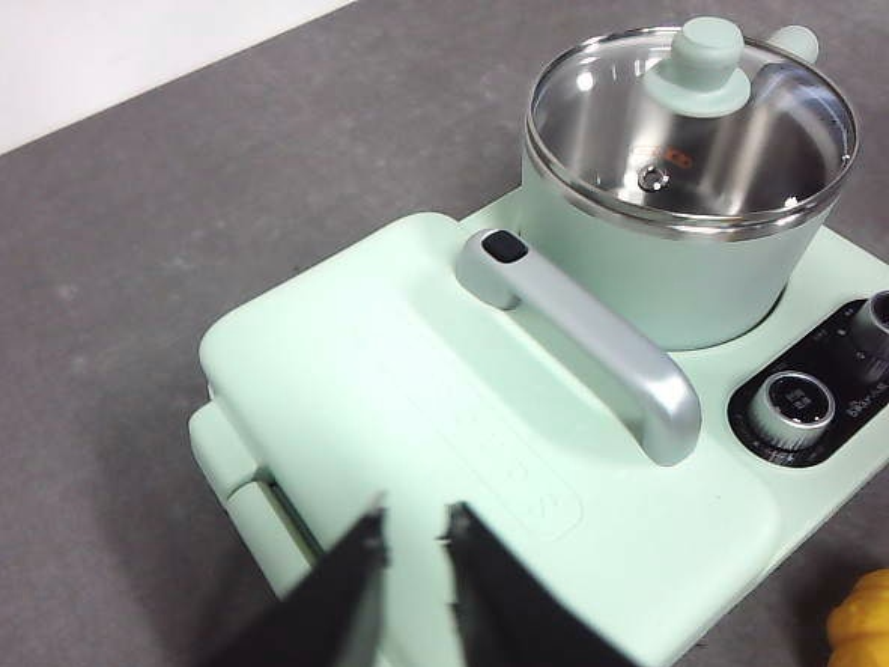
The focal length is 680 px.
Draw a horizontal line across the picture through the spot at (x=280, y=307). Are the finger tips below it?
Yes
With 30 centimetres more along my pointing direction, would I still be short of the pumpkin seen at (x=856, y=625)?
No
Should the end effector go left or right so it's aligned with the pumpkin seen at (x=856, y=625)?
Right
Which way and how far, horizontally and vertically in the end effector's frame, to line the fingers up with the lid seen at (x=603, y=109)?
Right by 9.9 centimetres, up by 7.0 centimetres
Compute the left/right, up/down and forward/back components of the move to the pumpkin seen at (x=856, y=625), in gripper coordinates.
Right by 19.0 centimetres, down by 13.9 centimetres, forward by 12.3 centimetres
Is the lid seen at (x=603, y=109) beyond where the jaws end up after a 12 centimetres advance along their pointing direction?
Yes
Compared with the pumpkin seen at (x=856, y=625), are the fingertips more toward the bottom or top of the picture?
Top
